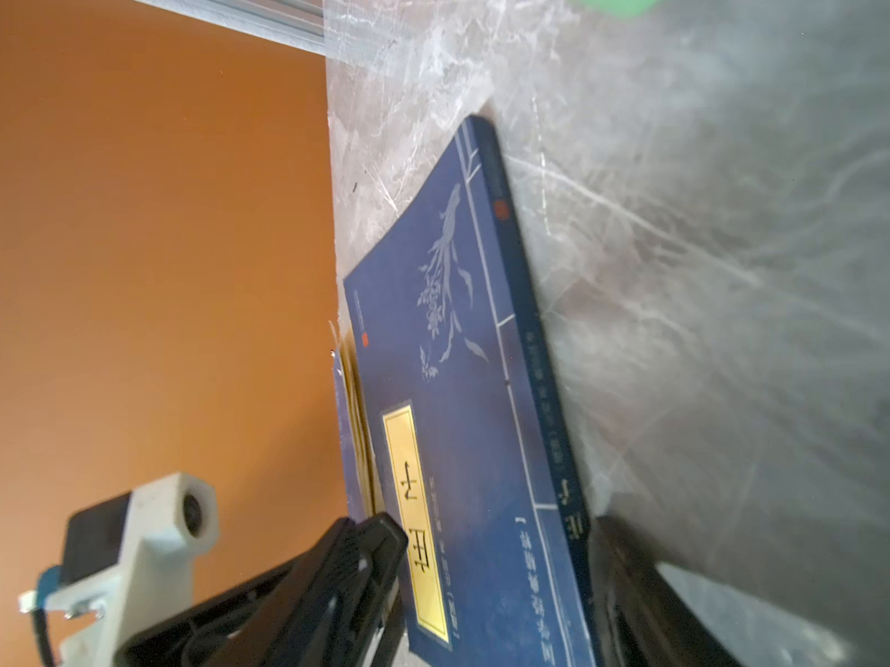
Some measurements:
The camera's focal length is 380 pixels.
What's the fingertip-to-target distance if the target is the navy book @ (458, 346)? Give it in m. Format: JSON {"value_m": 0.061}
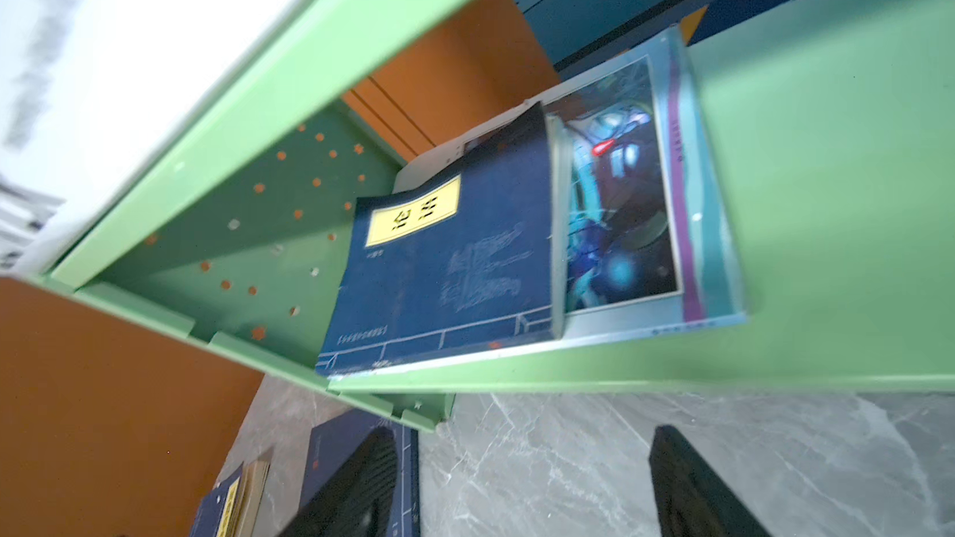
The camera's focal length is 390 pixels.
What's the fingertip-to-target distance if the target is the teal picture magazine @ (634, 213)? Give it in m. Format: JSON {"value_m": 0.124}
